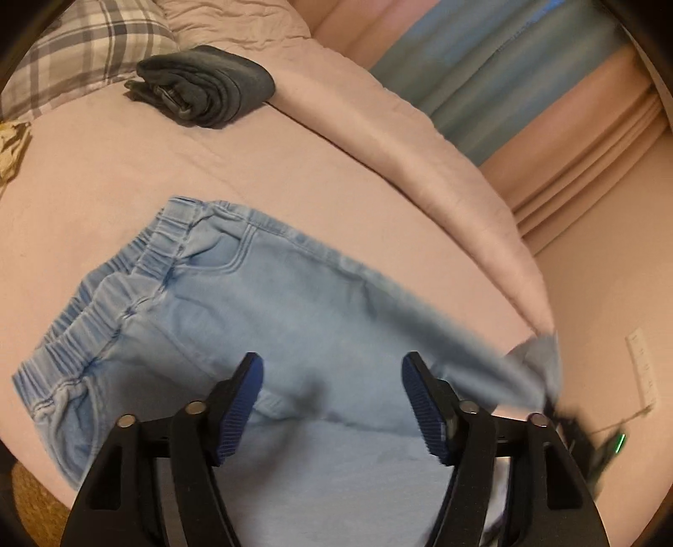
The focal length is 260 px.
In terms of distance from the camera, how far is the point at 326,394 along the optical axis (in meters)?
0.200

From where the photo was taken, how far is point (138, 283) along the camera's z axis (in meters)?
0.155

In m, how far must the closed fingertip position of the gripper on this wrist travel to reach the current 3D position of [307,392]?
0.083

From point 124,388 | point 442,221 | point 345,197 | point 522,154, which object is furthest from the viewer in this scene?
point 522,154

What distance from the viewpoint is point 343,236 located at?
0.347 meters

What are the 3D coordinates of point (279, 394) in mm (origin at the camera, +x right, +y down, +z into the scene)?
(-43, 82, 186)

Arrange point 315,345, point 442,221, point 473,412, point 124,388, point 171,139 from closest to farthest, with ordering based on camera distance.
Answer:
point 473,412, point 124,388, point 315,345, point 171,139, point 442,221

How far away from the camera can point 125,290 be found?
147 mm

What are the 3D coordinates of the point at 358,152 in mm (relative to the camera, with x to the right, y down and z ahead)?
(47, -280, 488)

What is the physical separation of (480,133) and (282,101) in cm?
105.6

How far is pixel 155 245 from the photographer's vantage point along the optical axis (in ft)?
0.557

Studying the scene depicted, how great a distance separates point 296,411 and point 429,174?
54.1 cm

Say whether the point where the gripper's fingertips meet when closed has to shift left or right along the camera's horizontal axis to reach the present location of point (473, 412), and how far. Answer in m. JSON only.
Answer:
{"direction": "right", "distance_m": 0.046}

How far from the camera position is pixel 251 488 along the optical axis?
139mm

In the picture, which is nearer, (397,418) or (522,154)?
(397,418)

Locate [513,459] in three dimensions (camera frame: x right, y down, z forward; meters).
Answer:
(0.060, 0.058, 0.058)

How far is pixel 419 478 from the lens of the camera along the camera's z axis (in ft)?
0.694

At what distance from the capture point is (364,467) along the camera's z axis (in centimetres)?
19.2

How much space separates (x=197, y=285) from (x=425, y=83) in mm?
1297

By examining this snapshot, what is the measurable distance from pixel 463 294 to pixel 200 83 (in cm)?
58.8

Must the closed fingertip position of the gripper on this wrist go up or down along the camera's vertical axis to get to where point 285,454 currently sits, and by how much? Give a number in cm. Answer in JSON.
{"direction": "down", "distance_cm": 9.2}

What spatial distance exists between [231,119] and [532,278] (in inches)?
37.39

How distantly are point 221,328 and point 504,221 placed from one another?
1.144m

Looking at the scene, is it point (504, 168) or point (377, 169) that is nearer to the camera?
point (377, 169)

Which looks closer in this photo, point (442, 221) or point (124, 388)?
point (124, 388)

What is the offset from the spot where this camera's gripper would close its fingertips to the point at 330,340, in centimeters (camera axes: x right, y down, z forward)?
(-0.4, 0.8, 7.8)

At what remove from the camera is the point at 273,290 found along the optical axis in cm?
20.0
